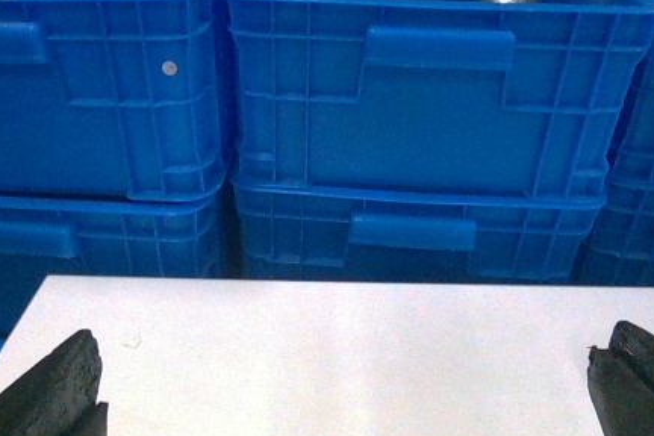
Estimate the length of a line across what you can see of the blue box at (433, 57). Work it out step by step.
Physical size ≈ 29.0 cm
Endpoints: (238, 49), (633, 66)
Size in pixels = √((633 - 238)² + (66 - 49)²) = 395 px
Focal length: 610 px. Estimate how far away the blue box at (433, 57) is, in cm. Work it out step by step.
Depth = focal length × physical size / size in pixels = 610 × 29.0 / 395 = 44.8 cm
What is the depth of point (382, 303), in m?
0.468
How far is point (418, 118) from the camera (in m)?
0.472
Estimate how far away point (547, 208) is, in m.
0.501
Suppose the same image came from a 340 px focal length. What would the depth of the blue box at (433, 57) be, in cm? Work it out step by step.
Depth = focal length × physical size / size in pixels = 340 × 29.0 / 395 = 25.0 cm
